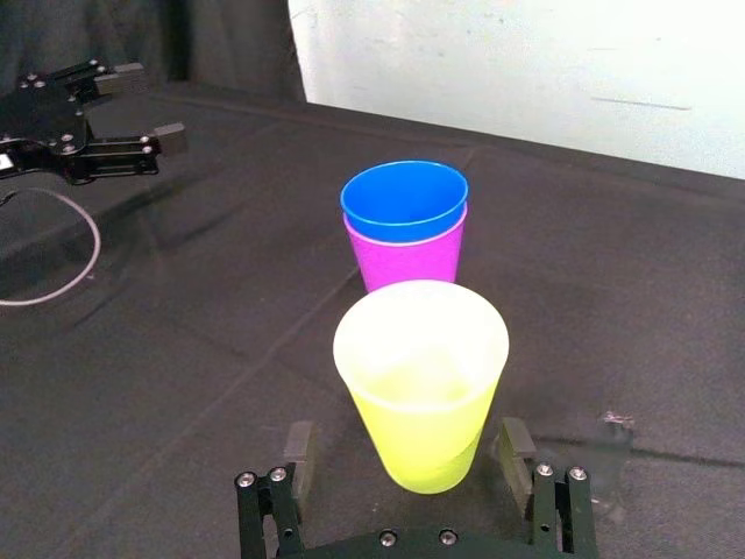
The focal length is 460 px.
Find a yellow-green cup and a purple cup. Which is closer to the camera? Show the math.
Yellow-green cup: at (423, 344), depth ≈ 19.9 cm
Purple cup: at (431, 259), depth ≈ 22.5 cm
Compare the depths: 19.9 < 22.5
Closer: yellow-green cup
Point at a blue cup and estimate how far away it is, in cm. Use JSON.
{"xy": [399, 200], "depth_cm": 26.5}
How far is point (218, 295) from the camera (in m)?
0.33
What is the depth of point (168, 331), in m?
0.31
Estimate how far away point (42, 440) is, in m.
0.25
